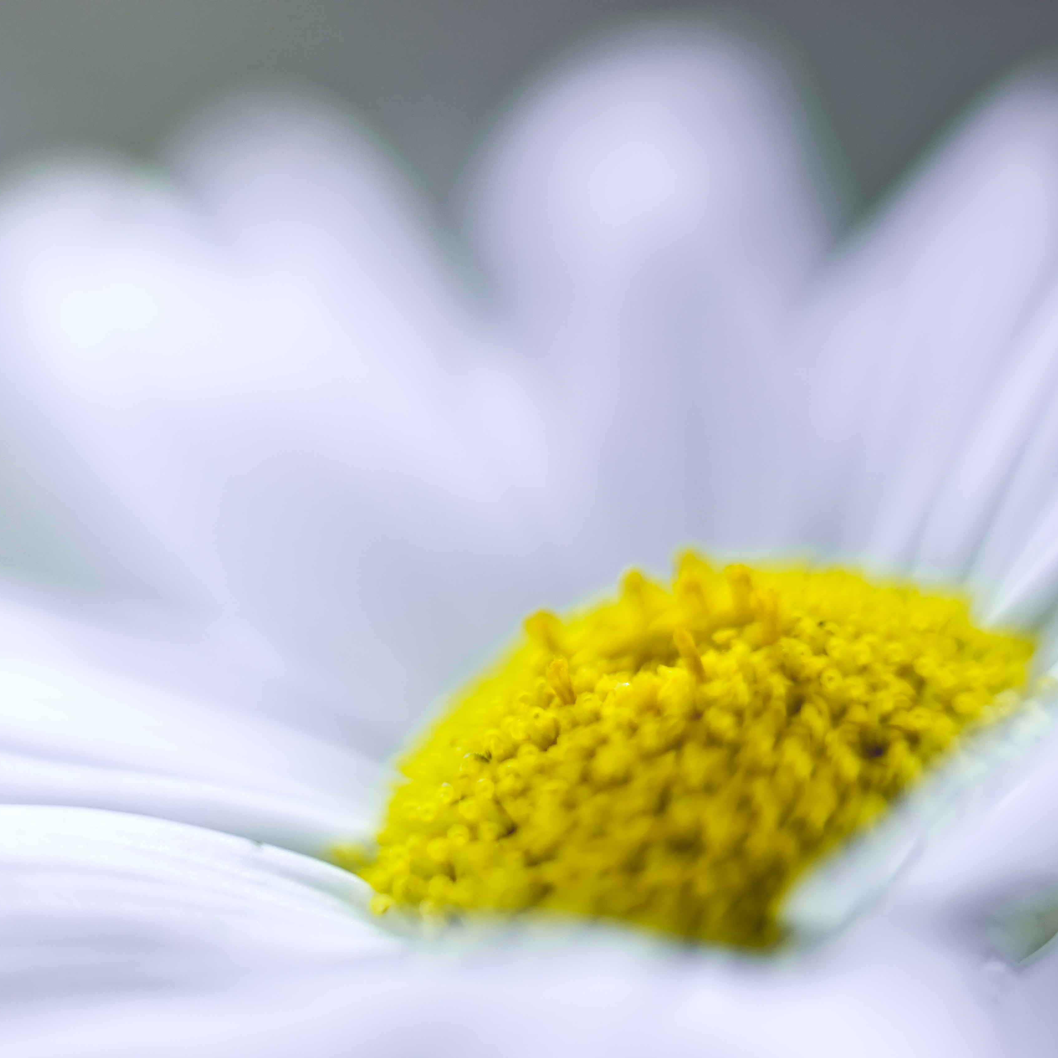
measured distance pixel 417,872 to the yellow disc floret at 684,749: 0.6 centimetres.
measured distance pixel 555,190 to pixel 499,476: 1.1 centimetres.
more distant of the yellow disc floret at 684,749 / pixel 499,476: Pixel 499,476.
pixel 555,190 depth estimate: 7.6 centimetres.
viewer distance to pixel 534,512: 6.9 centimetres.
camera-to-pixel 417,872 distance: 5.2 centimetres.
